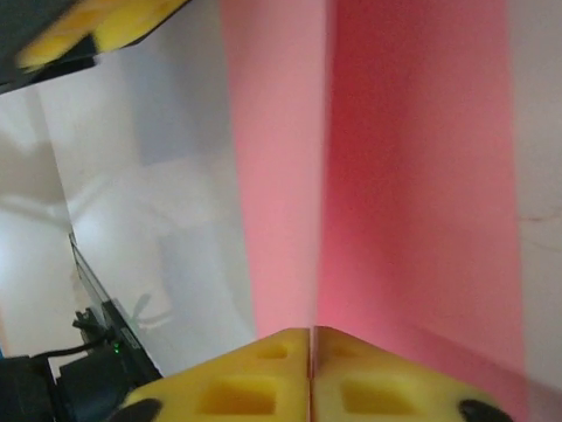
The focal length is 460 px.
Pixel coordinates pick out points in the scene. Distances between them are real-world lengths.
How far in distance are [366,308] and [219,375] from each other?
61 millimetres

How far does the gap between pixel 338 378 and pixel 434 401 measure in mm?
14

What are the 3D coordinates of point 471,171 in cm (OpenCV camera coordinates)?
(3.6, -0.7, 8.4)

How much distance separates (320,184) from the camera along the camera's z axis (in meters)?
0.126

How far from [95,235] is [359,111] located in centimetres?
45.1

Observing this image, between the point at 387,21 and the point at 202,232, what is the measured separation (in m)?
0.146

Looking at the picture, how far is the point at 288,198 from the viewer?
0.470 ft

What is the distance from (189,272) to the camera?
0.252 meters

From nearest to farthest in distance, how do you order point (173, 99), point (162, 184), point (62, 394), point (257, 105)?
point (257, 105) < point (173, 99) < point (162, 184) < point (62, 394)

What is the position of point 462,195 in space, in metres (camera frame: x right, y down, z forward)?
(0.035, -0.003, 0.088)

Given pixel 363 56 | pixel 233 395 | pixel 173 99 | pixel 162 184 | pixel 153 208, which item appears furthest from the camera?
pixel 153 208

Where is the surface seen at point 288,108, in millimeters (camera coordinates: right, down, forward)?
(2, -29, 130)

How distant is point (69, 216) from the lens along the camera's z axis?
0.644 metres

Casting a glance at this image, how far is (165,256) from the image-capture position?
285 mm

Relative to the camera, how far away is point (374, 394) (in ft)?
0.241

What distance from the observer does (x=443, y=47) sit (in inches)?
3.22

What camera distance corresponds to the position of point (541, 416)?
8.7cm

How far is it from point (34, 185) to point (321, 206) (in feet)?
2.094

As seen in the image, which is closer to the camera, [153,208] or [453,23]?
[453,23]

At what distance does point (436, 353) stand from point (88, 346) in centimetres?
43.1

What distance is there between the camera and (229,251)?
19.5cm

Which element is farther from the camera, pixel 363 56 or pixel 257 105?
pixel 257 105
